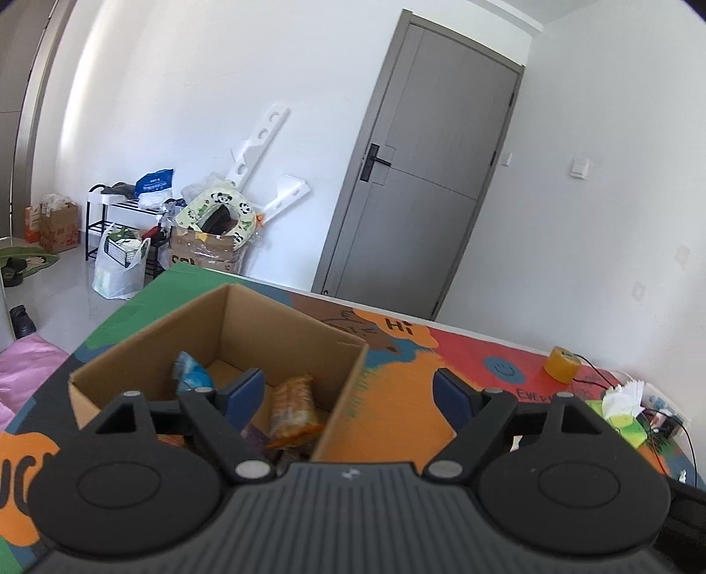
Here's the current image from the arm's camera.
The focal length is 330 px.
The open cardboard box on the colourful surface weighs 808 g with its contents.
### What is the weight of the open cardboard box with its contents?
The open cardboard box weighs 808 g with its contents.

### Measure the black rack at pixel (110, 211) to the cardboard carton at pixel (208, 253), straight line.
~0.92 m

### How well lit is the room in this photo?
The room is brightly lit, with the white walls looking very light.

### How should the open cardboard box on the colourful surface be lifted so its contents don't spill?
Keep it upright and level

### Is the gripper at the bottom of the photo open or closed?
Open

